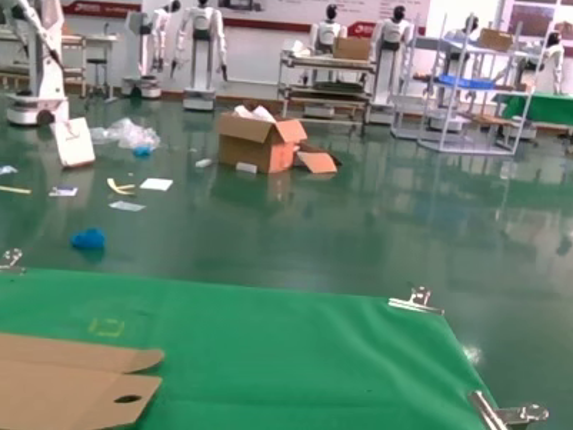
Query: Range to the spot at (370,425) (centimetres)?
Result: Looks like 53.7 centimetres.
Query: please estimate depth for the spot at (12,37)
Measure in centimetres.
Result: Depth: 586.5 centimetres.
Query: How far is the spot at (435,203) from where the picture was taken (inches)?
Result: That's 160.3 inches.
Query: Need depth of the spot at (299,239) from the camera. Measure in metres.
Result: Approximately 3.219 metres.
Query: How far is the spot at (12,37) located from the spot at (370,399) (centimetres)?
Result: Straight line: 646.5 centimetres.
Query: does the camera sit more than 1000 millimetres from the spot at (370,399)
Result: No
